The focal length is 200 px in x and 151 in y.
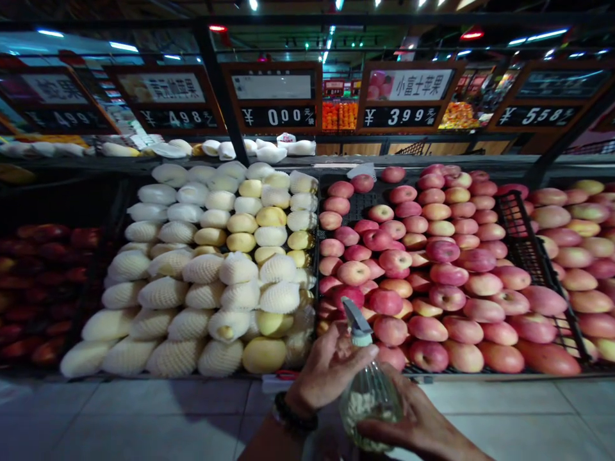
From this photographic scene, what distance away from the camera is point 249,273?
49.0cm

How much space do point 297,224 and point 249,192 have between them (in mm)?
195

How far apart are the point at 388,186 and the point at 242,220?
0.50 meters

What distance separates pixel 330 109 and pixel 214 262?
3.20 m

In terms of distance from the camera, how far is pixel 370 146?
2777mm

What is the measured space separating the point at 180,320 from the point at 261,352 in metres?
0.20

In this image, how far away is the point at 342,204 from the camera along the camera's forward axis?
593 millimetres

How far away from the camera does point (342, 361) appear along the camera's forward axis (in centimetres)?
27.2

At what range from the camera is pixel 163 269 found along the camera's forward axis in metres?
0.48

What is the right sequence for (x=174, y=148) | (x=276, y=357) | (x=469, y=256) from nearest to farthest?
(x=276, y=357) < (x=469, y=256) < (x=174, y=148)

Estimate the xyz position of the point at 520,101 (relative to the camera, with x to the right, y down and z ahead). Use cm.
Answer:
(64.0, -51.3, 59.0)

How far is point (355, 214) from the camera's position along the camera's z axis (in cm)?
65.5

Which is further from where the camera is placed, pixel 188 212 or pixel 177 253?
pixel 188 212

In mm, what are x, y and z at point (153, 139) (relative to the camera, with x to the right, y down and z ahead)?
(-3933, -3095, 5478)

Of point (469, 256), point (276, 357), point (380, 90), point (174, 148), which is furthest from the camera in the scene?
point (174, 148)

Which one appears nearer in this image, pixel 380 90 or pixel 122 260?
pixel 122 260

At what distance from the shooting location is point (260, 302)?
1.546ft

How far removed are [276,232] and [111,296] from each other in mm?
421

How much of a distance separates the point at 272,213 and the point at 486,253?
0.56 metres

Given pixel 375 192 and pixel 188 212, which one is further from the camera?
pixel 375 192

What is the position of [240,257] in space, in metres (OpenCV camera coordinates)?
(-0.162, 0.087, 0.501)

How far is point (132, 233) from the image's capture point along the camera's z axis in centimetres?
57.7

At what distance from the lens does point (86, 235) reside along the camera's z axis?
628 millimetres
